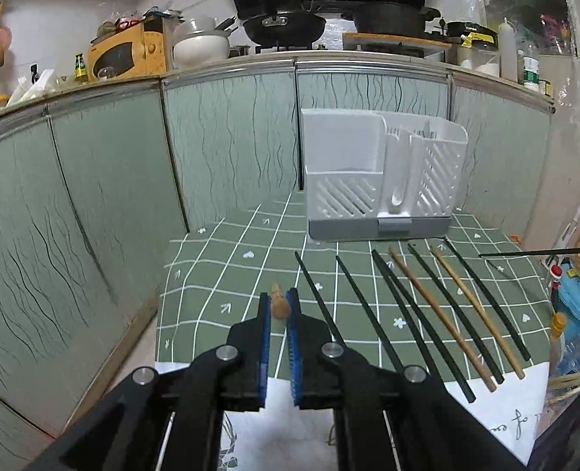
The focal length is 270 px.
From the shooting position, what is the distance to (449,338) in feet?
0.76

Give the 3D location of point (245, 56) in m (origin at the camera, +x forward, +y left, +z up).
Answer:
(0.641, 0.123, 0.524)

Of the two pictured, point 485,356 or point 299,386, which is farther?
point 485,356

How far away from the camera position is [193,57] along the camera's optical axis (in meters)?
0.65

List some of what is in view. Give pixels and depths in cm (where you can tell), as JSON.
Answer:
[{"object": "white utensil holder", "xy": [379, 183], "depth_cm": 34.0}, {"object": "tabletop", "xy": [224, 291], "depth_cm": 30.7}, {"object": "wooden chopstick", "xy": [279, 302]}]

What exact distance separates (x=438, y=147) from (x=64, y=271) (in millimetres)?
759

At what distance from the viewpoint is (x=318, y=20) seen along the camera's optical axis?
29.26 inches

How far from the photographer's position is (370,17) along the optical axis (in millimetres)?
688

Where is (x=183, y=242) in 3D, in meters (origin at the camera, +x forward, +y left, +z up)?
(0.404, 0.170, -0.011)

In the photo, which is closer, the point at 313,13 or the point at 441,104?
the point at 441,104

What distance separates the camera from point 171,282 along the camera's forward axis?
0.34 meters

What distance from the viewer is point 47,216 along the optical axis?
0.39 metres

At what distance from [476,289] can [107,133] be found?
33.08 inches

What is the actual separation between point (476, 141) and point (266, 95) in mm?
639

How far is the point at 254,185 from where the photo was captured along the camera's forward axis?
0.85 m

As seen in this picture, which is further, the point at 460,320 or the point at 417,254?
the point at 417,254

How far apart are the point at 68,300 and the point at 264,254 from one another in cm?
50.5

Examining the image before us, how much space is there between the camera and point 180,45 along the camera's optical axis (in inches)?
24.41
